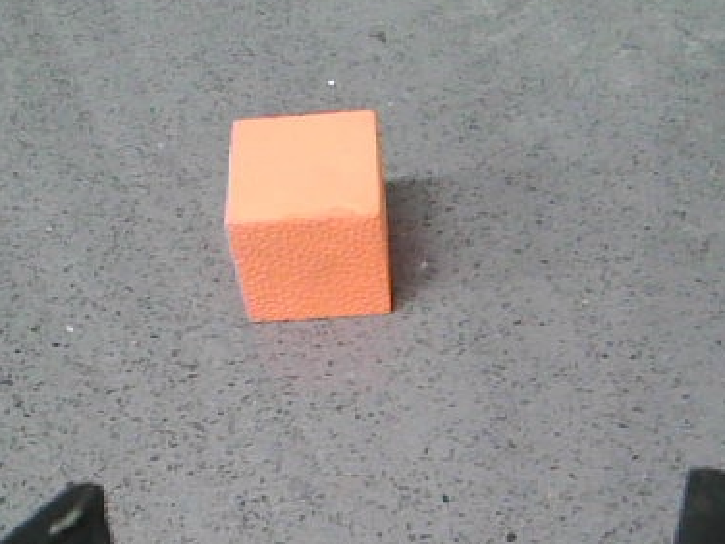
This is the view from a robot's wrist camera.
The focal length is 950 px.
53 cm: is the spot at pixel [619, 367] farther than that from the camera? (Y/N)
N.

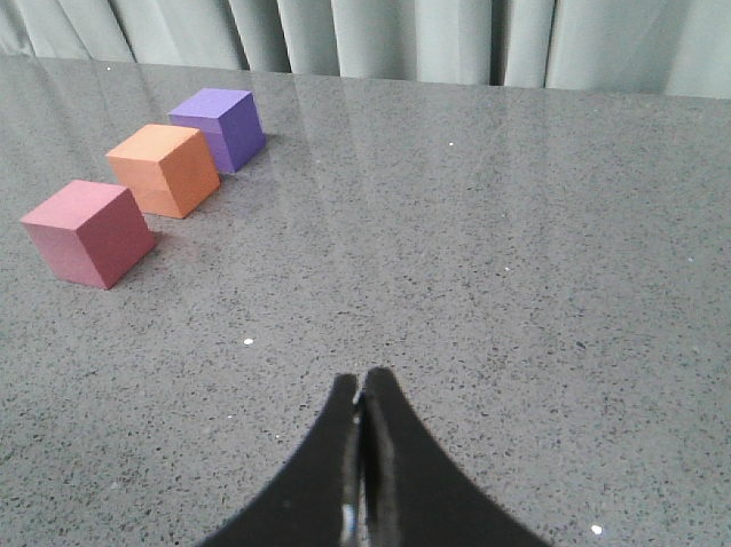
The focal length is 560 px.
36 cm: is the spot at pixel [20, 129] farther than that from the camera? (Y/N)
Y.

